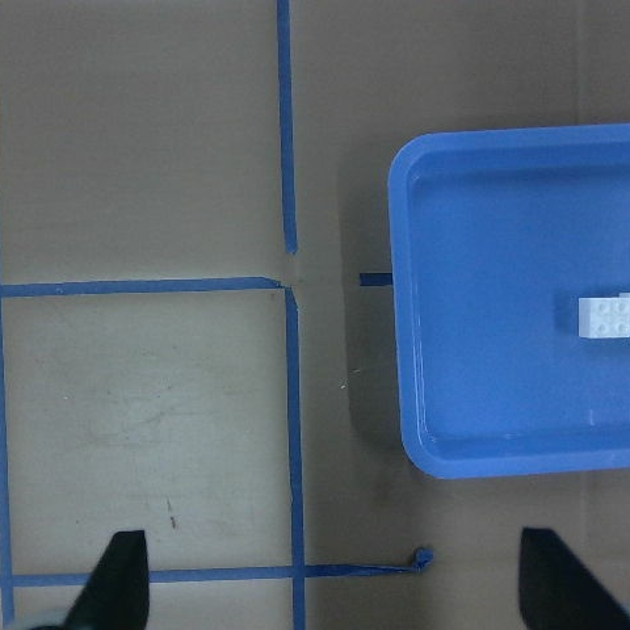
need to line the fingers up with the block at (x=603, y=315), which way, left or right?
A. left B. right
B
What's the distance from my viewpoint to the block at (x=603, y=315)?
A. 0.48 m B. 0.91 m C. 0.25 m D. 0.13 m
A
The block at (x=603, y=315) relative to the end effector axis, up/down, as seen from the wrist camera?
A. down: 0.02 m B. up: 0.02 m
B
